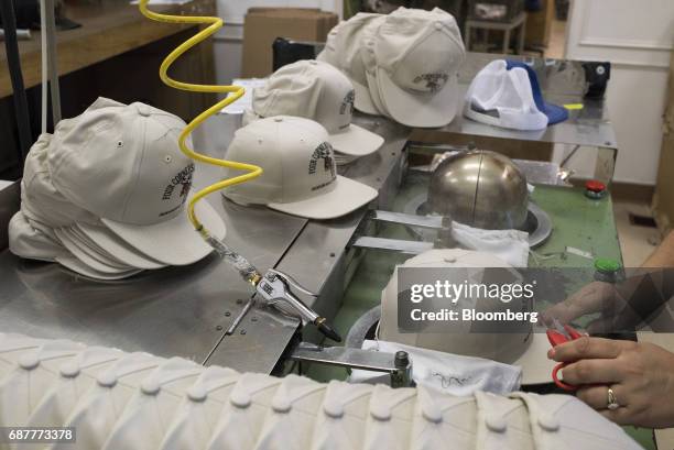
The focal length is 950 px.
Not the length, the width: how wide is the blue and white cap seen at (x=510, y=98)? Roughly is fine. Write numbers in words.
fifteen centimetres
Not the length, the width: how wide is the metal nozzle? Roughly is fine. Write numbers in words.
three centimetres
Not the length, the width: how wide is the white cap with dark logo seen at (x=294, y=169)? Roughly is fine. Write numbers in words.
sixteen centimetres
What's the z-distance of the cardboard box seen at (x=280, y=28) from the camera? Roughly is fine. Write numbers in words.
three hundred eleven centimetres
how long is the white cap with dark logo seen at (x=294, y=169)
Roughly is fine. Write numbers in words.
twenty-four centimetres
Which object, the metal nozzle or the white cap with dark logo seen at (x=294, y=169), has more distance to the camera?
the white cap with dark logo
